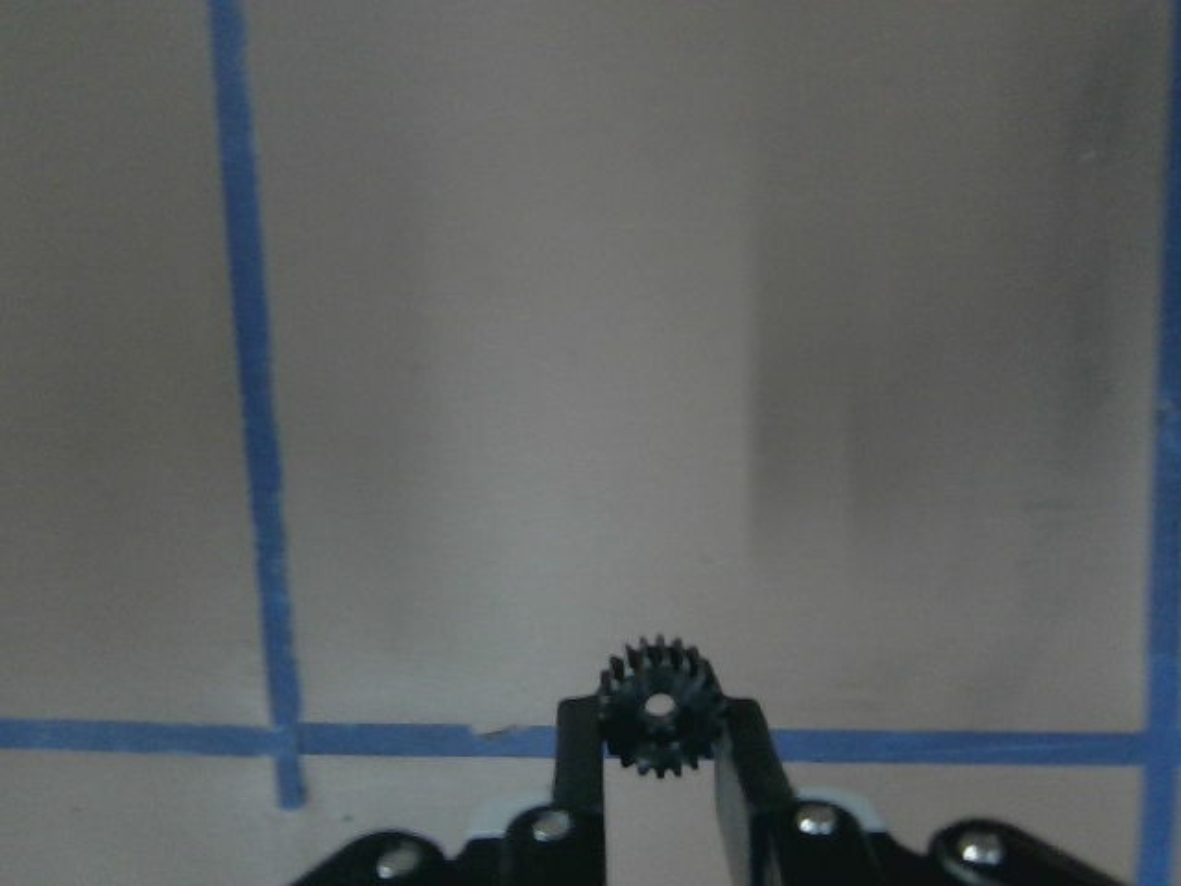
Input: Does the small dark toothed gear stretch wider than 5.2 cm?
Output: No.
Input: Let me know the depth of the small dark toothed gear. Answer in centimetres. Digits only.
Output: 15.4
